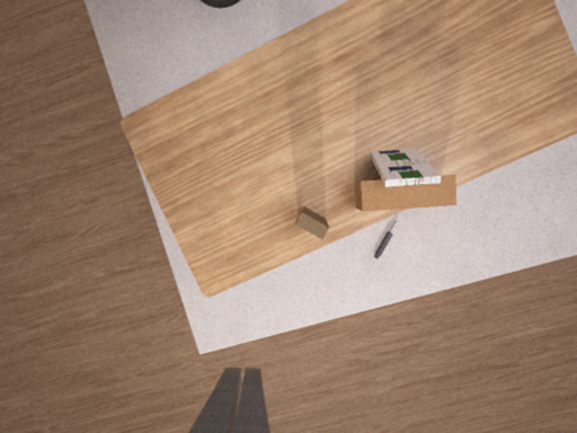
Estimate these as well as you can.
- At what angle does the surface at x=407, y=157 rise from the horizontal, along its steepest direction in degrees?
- 66 deg
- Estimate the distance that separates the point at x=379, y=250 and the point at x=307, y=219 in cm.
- 15.4 cm
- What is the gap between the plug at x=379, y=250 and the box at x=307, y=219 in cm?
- 8.4 cm
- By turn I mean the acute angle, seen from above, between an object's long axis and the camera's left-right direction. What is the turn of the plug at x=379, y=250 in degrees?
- 62 deg
